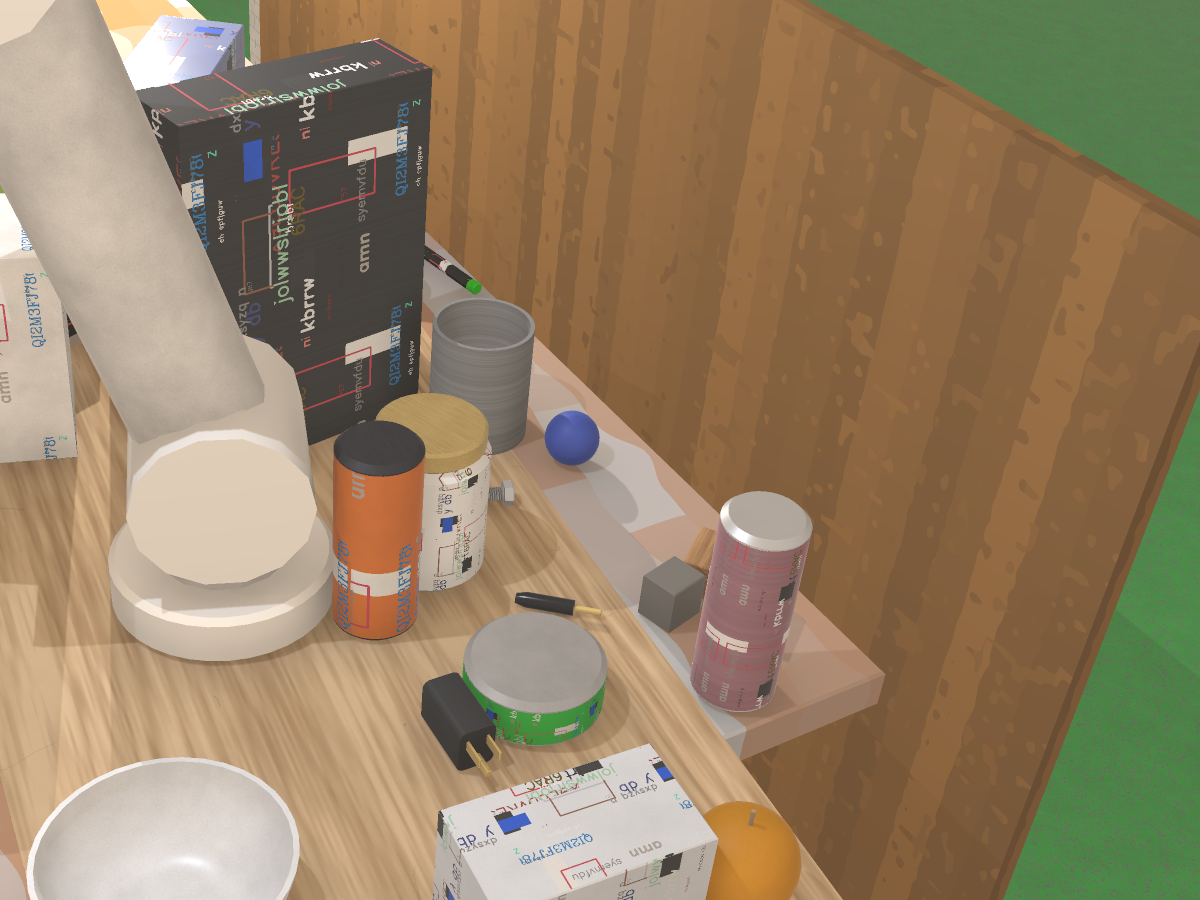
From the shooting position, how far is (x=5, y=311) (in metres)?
1.01

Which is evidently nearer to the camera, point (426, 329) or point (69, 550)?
point (69, 550)

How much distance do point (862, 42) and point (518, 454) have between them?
395mm

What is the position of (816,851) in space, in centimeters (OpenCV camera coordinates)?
(20.1, 37.4, 146.8)

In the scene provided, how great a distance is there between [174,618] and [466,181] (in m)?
0.92

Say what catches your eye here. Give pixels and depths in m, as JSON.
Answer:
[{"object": "can", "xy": [377, 529], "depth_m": 0.918}]

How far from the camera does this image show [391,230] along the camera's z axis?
3.550 feet

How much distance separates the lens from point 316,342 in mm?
1085

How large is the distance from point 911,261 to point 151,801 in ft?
2.17

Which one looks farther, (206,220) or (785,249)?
(785,249)

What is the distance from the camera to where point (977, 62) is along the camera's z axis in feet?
15.01

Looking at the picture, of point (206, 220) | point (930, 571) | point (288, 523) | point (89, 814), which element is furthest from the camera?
point (930, 571)

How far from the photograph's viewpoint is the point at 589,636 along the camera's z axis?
0.94 m

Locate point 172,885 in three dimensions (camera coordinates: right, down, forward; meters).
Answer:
(-0.218, 0.222, 0.805)

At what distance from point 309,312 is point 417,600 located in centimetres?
22.2

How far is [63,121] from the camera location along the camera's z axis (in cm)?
75.8

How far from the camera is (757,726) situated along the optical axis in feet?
3.12

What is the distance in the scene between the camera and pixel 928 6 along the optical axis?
194.21 inches
